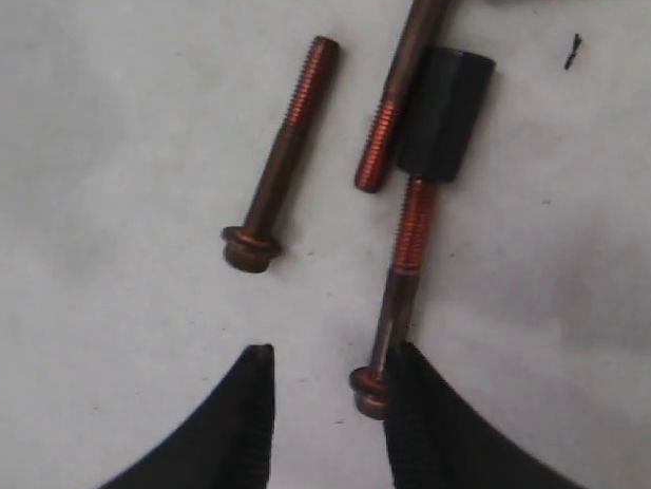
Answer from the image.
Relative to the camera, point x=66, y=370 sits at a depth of 8.1 inches.
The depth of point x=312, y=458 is 7.3 inches.
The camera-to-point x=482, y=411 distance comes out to 6.5 inches.
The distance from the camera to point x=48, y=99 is 7.1 inches.
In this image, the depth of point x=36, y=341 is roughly 8.1 inches.
